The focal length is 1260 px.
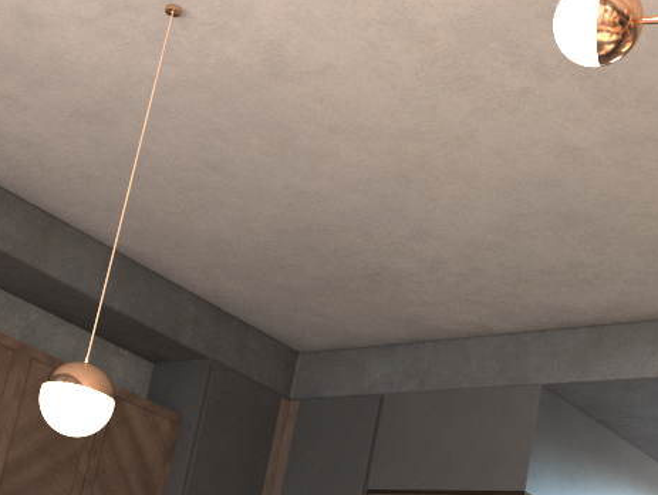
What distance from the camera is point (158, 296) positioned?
6.83 metres

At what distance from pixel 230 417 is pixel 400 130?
8.82 ft

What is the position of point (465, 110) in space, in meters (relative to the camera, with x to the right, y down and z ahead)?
(0.49, -0.49, 4.74)

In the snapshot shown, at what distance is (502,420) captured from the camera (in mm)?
6492

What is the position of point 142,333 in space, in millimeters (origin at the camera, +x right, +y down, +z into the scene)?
(-1025, 467, 6885)

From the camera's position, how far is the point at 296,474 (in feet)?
23.7

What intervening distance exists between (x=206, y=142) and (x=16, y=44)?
89 centimetres

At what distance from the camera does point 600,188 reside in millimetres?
5103

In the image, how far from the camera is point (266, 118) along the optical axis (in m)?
5.06

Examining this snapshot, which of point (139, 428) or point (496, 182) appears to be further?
point (139, 428)

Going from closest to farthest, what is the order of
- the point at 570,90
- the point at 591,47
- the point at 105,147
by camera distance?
1. the point at 591,47
2. the point at 570,90
3. the point at 105,147

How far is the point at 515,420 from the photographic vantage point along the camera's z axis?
21.1 feet

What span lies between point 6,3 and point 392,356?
3.32 metres

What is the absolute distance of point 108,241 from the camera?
21.5 feet

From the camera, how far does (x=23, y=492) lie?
614 cm

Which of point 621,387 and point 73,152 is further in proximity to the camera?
point 621,387

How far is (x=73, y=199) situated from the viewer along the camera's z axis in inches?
241

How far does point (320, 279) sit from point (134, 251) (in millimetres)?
993

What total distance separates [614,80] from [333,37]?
3.11 ft

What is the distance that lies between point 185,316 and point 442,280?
60.9 inches

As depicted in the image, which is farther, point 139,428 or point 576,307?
point 139,428

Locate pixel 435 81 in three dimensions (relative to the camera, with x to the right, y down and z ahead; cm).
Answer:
(37, -57, 460)

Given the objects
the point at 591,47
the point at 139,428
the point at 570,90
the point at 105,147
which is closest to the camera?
the point at 591,47
